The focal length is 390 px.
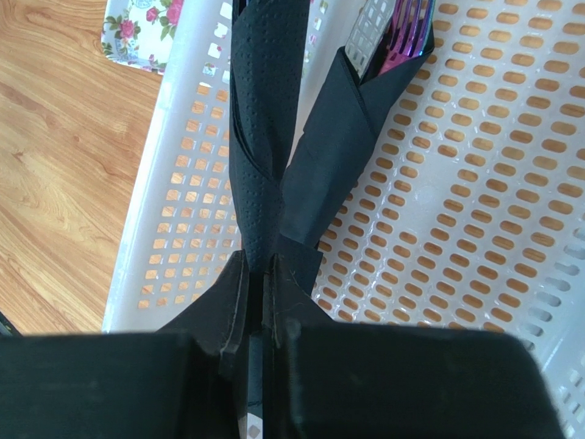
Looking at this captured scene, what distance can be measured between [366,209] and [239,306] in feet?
0.614

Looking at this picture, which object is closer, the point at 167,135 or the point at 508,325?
the point at 167,135

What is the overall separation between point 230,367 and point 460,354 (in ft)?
0.121

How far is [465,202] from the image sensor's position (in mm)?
244

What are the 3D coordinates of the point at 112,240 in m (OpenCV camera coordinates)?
(-0.180, 0.021, 0.376)

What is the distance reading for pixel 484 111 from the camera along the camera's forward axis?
0.776ft

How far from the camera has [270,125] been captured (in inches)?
4.04

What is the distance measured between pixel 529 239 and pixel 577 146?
2.14 inches

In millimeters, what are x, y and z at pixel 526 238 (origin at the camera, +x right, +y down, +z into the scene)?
(130, 11, 232)

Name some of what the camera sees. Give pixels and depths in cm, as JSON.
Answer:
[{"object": "black napkin roll", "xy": [263, 119], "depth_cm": 10.1}, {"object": "purple fork", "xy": [406, 32], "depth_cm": 23.3}]

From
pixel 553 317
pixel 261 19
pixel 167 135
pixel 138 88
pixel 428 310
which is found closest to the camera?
pixel 261 19

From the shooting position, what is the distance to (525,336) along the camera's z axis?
0.234 m

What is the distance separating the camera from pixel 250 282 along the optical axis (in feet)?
0.382

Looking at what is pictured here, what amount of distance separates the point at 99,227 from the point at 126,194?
5.2 centimetres

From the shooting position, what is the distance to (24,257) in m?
0.444

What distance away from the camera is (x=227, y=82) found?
0.729ft

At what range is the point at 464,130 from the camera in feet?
0.793

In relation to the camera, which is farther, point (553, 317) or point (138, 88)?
point (138, 88)
